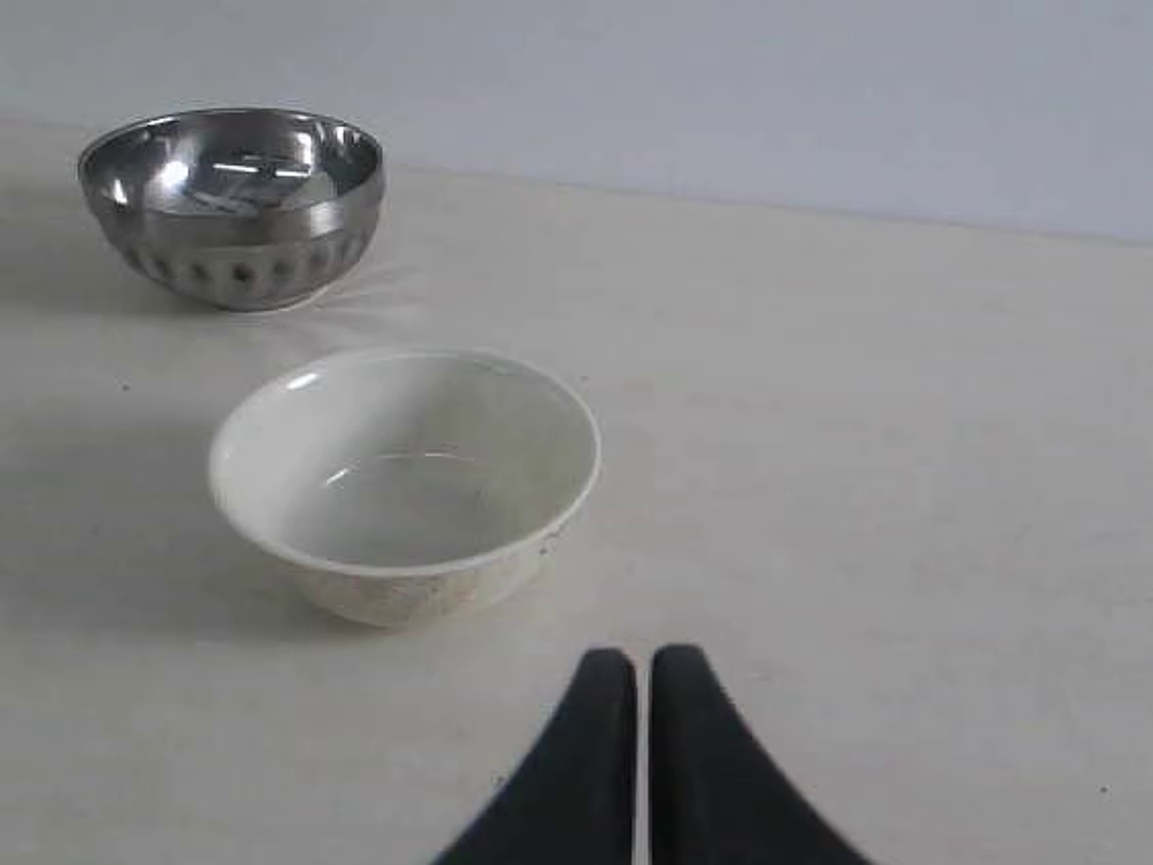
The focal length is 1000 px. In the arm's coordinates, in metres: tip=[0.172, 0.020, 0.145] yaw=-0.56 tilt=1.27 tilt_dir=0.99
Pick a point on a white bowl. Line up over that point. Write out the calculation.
White bowl: pixel (405, 481)
Spot straight below the gripper: below the picture
Gap right in the picture ≈ -0.083 m
Gap up in the picture ≈ 0.232 m
Picture right, in the arm's axes = (cos(yaw), sin(yaw)) = (cos(-0.56), sin(-0.56)) = (0.847, -0.531)
Picture up, in the arm's axes = (-sin(yaw), cos(yaw)) = (0.531, 0.847)
Move = gap right × picture right + gap up × picture up = -0.083 × (0.847, -0.531) + 0.232 × (0.531, 0.847) = (0.053, 0.241) m
Target = tip + move = (0.172, 0.020) + (0.053, 0.241) = (0.225, 0.261) m
Distance to move = √(0.053² + 0.241²) = 0.247 m
Lined up to begin with (within 0.02 m)? 0.247 ≥ 0.02, so no
